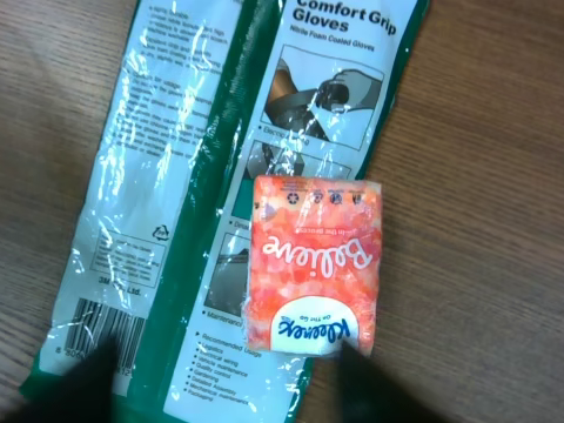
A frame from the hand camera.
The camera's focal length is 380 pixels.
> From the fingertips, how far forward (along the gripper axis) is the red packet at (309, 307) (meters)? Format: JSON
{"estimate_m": 0.055}
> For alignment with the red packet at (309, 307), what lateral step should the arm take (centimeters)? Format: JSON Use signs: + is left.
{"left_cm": -3.4}
